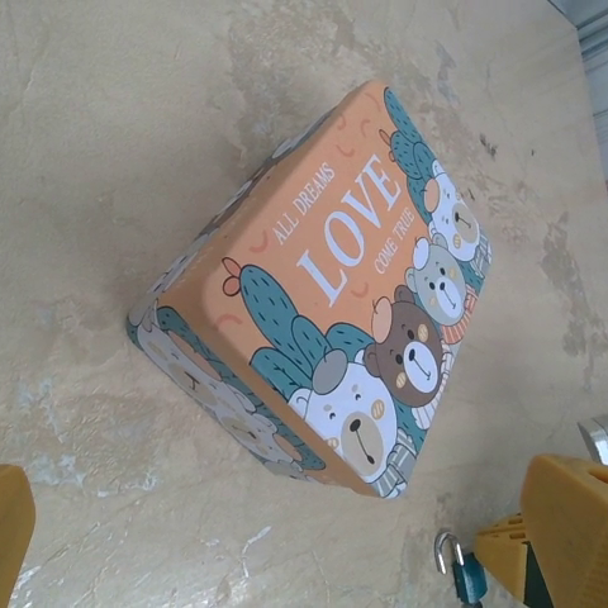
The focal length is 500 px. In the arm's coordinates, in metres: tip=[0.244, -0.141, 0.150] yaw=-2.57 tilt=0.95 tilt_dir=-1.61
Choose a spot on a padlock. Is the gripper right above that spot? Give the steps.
Padlock: pixel (460, 571)
Going straight down, the gripper lands at: (62, 461)
Gap right in the image ≈ 0.272 m
Gap up in the image ≈ -0.080 m
Image right, in the arm's axes = (cos(yaw), sin(yaw)) = (cos(-2.57), sin(-2.57)) = (-0.841, -0.541)
Image up, in the arm's axes = (-sin(yaw), cos(yaw)) = (0.541, -0.841)
Move = gap right · image right + gap up · image up = 0.272 · (-0.841, -0.541) + (-0.080) · (0.541, -0.841) = (-0.272, -0.080) m
Target = tip + move = (0.244, -0.141) + (-0.272, -0.080) = (-0.028, -0.221) m
Distance to move = √((-0.272)² + (-0.080)²) = 0.284 m
Lined up (within 0.02 m)? 0.284 ≥ 0.02, so no
